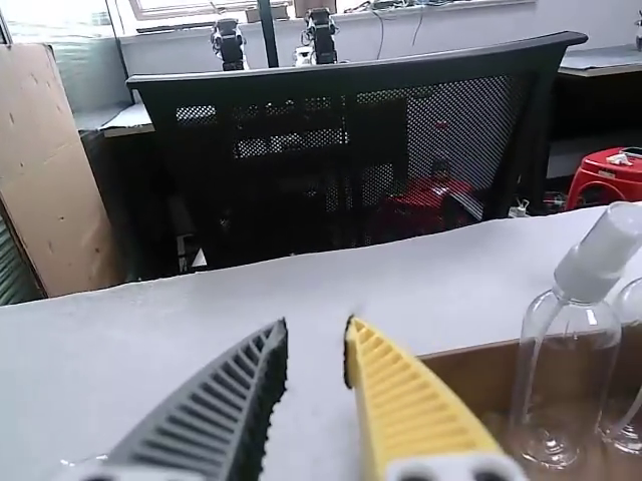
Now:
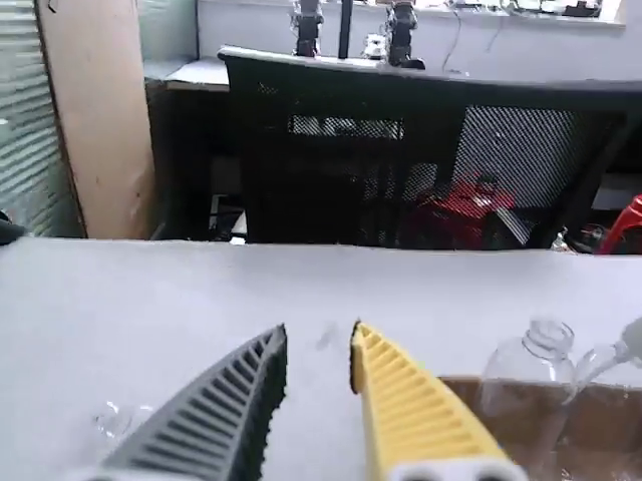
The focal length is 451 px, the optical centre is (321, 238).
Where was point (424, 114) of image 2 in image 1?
[364, 113]
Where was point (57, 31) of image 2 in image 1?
out of view
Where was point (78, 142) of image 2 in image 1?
[21, 209]
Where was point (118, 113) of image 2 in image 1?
[58, 171]
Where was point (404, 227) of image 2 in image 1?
[368, 228]
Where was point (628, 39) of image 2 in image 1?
[543, 11]
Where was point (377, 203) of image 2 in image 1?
[337, 210]
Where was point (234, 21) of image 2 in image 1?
[161, 59]
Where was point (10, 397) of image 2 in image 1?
out of view
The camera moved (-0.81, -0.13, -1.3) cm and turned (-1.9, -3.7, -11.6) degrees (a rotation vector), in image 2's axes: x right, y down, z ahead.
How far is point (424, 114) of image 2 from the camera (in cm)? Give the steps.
In image 1: (364, 113)
Lens distortion: small
With the camera's turn undone = (364, 113) rotated by (1.9, 3.7, 11.6) degrees = (420, 110)
Parallax in x = 420 - 424 = -4 px, too small to triangulate
Depth by eye ≈ 56.4 cm
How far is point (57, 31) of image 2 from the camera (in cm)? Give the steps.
In image 1: out of view, so can't triangulate
Depth by eye ≈ 104.5 cm
